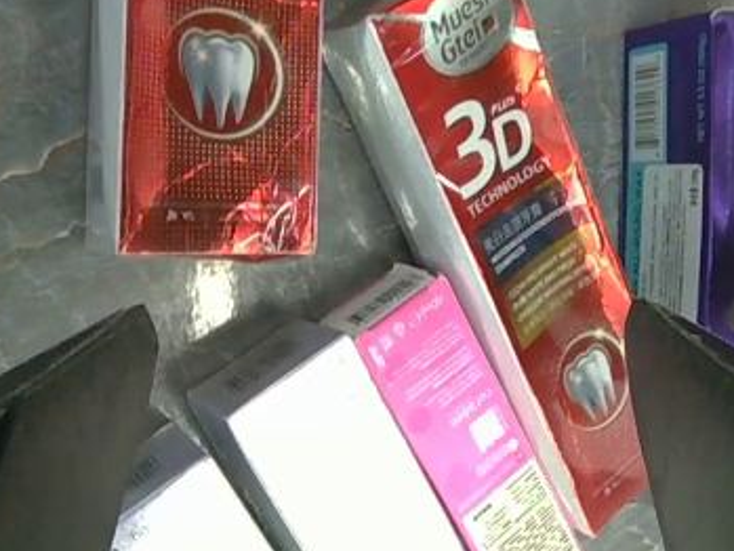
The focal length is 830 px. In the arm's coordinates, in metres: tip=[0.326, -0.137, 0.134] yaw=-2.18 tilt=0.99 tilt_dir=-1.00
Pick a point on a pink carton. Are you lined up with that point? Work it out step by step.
Pink carton: pixel (406, 324)
Going straight down, the gripper lands at: (196, 286)
Gap right in the image ≈ 0.057 m
Gap up in the image ≈ -0.012 m
Image right, in the arm's axes = (cos(yaw), sin(yaw)) = (cos(-2.18), sin(-2.18)) = (-0.572, -0.820)
Image up, in the arm's axes = (-sin(yaw), cos(yaw)) = (0.820, -0.572)
Move = gap right · image right + gap up · image up = 0.057 · (-0.572, -0.820) + (-0.012) · (0.820, -0.572) = (-0.042, -0.040) m
Goal = tip + move = (0.326, -0.137) + (-0.042, -0.040) = (0.284, -0.177) m
Length of the move = √((-0.042)² + (-0.040)²) = 0.058 m
Lined up (within 0.02 m)? 0.058 ≥ 0.02, so no
